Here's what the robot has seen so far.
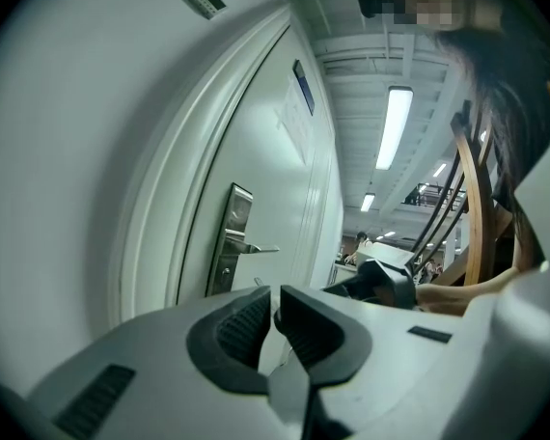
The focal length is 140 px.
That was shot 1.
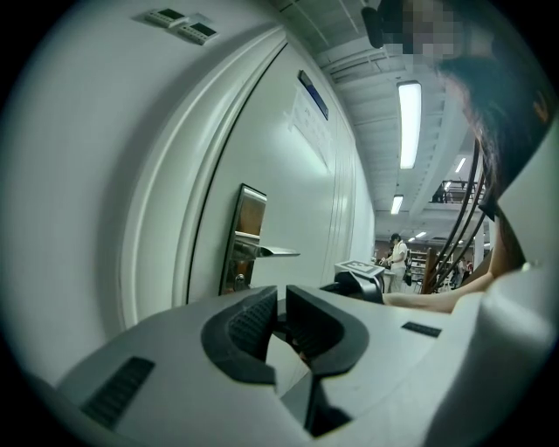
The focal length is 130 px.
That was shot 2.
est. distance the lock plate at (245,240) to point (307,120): 514 mm
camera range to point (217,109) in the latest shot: 187 mm
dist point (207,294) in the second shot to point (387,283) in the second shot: 3253 mm
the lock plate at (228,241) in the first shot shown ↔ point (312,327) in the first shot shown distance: 257 mm
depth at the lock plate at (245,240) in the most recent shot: 256 mm
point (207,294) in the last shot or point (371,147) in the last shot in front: Point (207,294) in the last shot
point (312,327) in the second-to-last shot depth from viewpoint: 71 mm
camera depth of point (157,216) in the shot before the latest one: 165 mm
